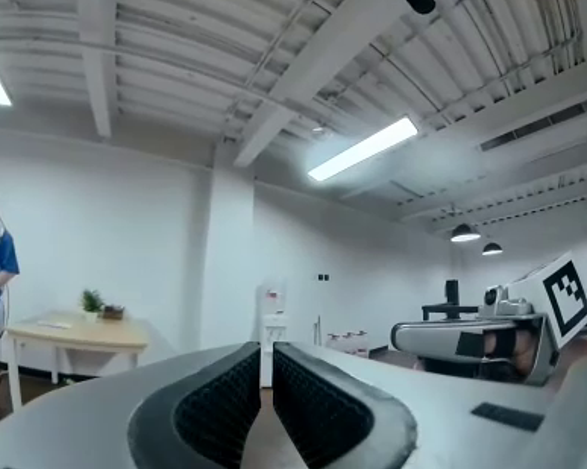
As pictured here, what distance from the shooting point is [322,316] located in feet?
11.132

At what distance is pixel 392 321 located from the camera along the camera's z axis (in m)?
4.292

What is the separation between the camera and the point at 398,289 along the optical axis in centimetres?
456.3

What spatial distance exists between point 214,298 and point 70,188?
2016mm

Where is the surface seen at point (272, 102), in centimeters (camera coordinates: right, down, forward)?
(-14.9, -104.4, 164.8)

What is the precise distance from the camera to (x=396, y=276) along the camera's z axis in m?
4.600

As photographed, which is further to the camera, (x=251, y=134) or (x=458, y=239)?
(x=458, y=239)

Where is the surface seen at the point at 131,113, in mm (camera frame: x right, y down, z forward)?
(-1859, -1435, 2078)

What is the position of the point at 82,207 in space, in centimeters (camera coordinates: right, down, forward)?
(-222.0, -28.9, 182.8)

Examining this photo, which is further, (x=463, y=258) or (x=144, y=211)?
(x=463, y=258)

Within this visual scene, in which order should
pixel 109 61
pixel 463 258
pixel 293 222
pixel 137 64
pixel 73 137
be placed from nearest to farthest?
pixel 109 61 → pixel 137 64 → pixel 73 137 → pixel 293 222 → pixel 463 258

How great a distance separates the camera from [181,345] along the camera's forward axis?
2.217 metres

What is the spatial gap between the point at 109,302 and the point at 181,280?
813 millimetres

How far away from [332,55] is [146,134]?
2237mm

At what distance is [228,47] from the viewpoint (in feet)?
4.928

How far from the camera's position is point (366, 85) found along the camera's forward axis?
1.937m

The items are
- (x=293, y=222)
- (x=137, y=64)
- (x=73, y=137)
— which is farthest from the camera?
(x=293, y=222)

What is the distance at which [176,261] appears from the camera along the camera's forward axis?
7.747ft

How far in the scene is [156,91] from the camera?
73.11 inches

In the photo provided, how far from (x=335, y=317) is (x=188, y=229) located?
257.2 cm

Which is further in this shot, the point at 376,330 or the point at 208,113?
the point at 376,330

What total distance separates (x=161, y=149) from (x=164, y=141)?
0.114m

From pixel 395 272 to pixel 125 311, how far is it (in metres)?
4.663
